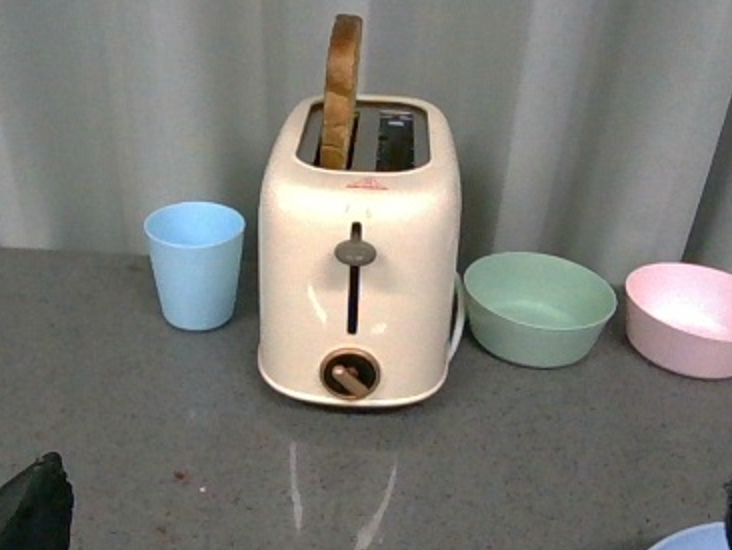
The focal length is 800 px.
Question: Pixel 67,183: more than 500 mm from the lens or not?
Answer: yes

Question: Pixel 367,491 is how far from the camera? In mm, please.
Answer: about 496 mm

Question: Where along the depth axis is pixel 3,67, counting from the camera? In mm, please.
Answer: about 663 mm

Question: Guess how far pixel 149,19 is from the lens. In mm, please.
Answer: about 638 mm

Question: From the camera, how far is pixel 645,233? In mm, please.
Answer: about 712 mm

